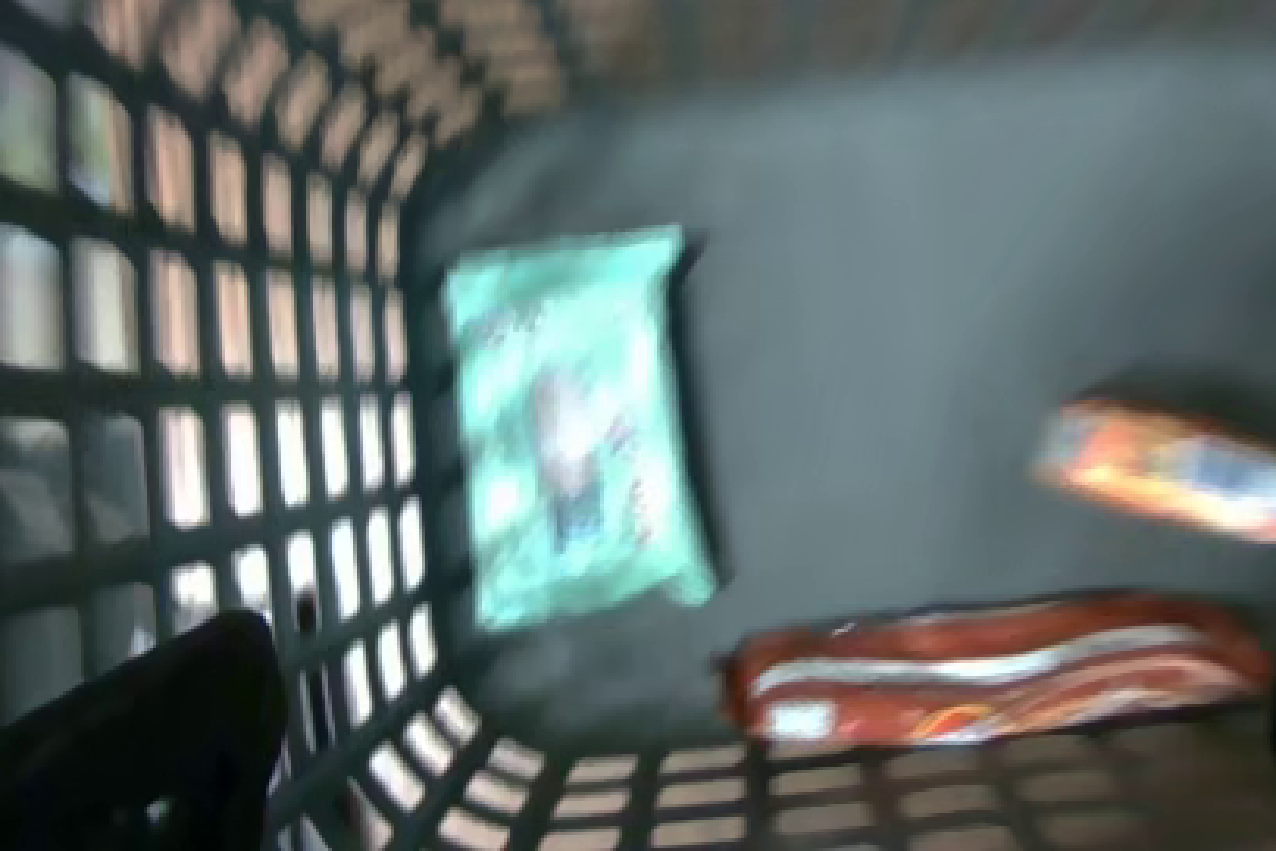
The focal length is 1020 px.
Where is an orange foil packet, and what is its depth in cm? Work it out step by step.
Location: (1033, 667)
Edge pixels: (729, 701), (1257, 645)
Size in the image = √((1257 - 729)² + (701 - 645)²) = 531 px
Actual size ≈ 18.3 cm
Depth = focal length × actual size / size in the image = 1020 × 18.3 / 531 = 35.2 cm
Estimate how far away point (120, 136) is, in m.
0.20
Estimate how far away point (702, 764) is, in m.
0.33
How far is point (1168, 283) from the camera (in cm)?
38.4
